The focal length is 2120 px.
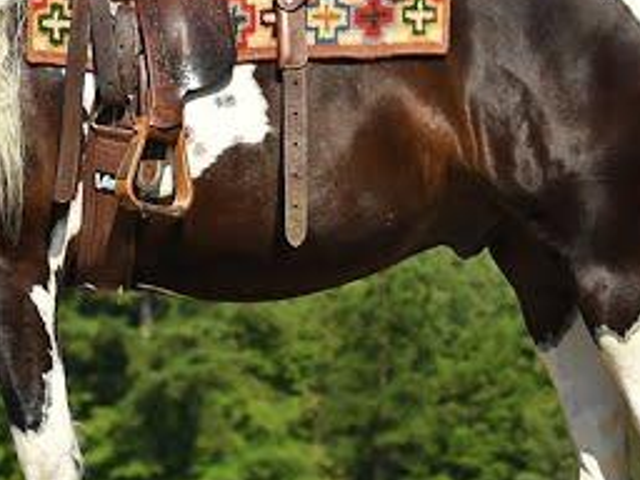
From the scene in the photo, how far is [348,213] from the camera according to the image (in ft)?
24.7

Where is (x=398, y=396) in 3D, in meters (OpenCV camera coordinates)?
(1.84, 3.68, 50.47)

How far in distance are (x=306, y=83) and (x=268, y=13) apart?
29 cm

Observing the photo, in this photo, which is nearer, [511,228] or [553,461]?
[511,228]

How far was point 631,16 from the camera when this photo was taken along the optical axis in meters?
7.71

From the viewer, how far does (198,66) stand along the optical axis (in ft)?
24.2

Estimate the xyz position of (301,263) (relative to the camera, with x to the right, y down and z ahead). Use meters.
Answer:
(-0.07, 0.08, 7.61)

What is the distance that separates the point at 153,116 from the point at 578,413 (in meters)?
2.05

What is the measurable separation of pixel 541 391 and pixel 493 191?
135 ft

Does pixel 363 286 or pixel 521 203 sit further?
pixel 363 286

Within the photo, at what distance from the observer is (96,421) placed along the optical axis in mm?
49540

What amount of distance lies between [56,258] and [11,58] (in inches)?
28.8

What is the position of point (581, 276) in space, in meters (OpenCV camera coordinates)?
(0.92, 0.13, 7.61)

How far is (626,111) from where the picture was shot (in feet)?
25.0

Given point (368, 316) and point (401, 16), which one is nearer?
point (401, 16)

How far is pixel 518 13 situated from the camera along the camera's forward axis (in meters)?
7.62

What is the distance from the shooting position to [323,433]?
51614 millimetres

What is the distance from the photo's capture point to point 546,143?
24.8ft

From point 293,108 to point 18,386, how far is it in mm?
1364

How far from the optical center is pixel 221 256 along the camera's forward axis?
7.58 metres

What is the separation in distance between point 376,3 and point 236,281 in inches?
44.1
